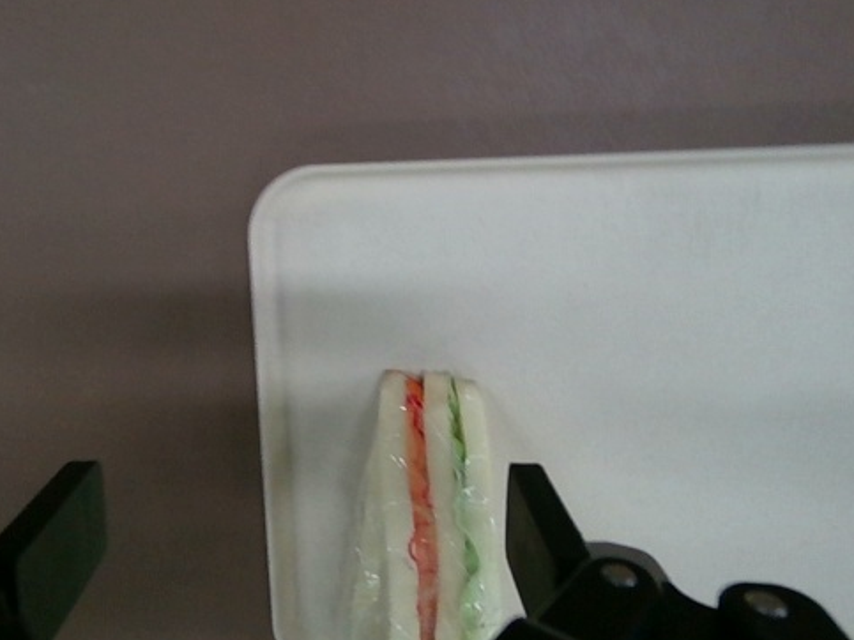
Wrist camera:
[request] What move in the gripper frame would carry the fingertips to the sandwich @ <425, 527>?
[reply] 3.9 cm to the right, 8.1 cm down, 10.8 cm forward
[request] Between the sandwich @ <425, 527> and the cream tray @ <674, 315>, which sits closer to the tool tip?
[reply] The sandwich
